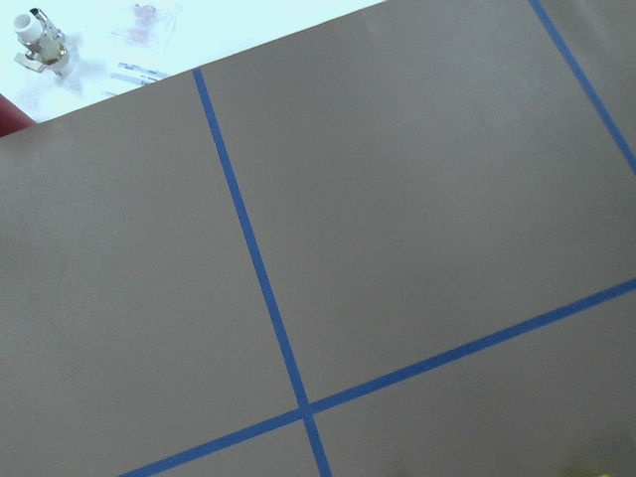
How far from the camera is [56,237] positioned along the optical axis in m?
0.50

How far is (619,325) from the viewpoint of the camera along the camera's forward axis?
1.448ft

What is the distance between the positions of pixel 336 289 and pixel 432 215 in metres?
0.13

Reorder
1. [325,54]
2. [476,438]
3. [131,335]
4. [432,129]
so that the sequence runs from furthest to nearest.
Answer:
[325,54] → [432,129] → [131,335] → [476,438]

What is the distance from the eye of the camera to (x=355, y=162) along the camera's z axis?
0.50 m

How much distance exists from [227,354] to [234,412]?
0.06 m

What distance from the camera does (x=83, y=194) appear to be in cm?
50.8

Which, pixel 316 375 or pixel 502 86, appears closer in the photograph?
pixel 316 375

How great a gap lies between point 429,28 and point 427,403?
1.367ft

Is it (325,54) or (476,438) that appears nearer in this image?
(476,438)

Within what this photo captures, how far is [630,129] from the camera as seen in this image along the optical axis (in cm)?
49.4

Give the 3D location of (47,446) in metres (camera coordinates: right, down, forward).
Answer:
(-0.259, 0.198, 0.439)

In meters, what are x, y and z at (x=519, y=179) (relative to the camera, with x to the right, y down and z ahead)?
(0.212, -0.064, 0.485)

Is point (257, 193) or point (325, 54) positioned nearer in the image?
point (257, 193)

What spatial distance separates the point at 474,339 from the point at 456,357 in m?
0.03

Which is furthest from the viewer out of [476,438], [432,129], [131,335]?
[432,129]

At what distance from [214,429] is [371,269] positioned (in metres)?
0.22

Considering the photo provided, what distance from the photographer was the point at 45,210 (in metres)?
0.51

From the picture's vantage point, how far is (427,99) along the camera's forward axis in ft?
1.69

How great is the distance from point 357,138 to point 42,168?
356 mm

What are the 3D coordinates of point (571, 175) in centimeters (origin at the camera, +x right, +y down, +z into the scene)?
(26.6, -6.8, 48.3)

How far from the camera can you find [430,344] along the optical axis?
0.45 meters

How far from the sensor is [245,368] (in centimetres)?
44.9
